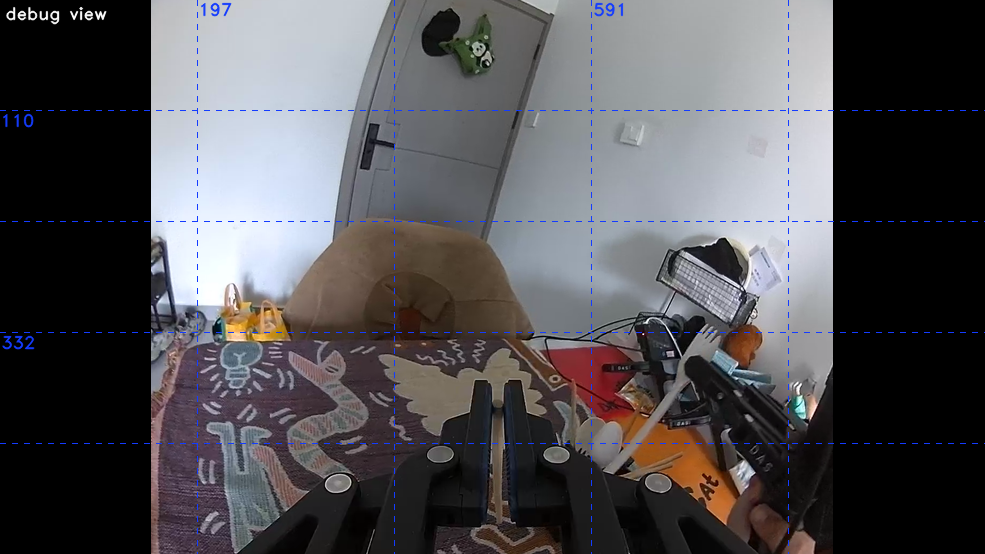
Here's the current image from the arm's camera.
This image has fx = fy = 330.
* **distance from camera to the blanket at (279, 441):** 308 millimetres.
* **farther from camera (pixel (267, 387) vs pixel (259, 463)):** Pixel (267, 387).
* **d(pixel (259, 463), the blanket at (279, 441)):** 45 millimetres.
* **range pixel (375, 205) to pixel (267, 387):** 1355 millimetres.
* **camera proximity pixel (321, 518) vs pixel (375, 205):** Pixel (321, 518).
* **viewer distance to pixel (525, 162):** 1651 millimetres.
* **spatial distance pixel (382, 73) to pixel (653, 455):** 1732 millimetres.
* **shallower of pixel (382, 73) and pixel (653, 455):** Pixel (653, 455).
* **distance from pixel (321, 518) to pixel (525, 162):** 1743 millimetres.
